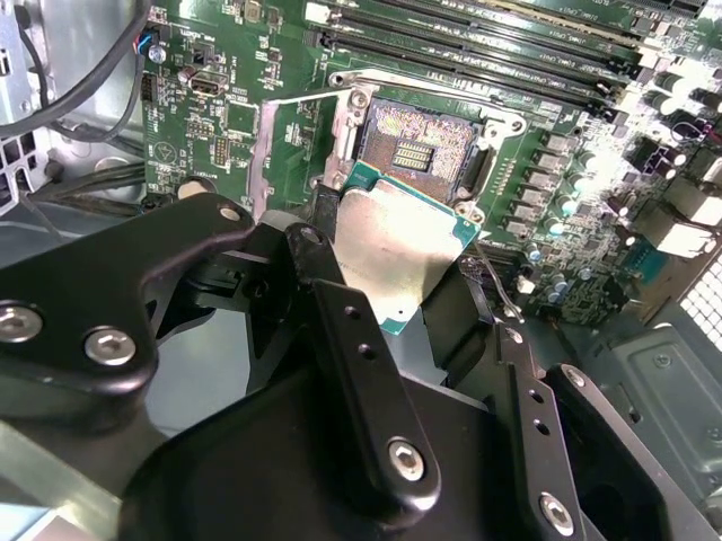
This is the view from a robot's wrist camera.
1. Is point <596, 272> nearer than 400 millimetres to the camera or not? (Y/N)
Y
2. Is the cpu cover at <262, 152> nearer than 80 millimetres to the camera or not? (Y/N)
N
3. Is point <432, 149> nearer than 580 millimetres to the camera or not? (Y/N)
Y
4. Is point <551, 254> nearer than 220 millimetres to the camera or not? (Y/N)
N
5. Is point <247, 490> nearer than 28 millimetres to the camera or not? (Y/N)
N
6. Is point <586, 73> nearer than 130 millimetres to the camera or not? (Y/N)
N
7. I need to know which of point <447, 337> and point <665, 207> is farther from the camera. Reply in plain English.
Of point <447, 337> and point <665, 207>, the more remote from the camera is point <665, 207>.
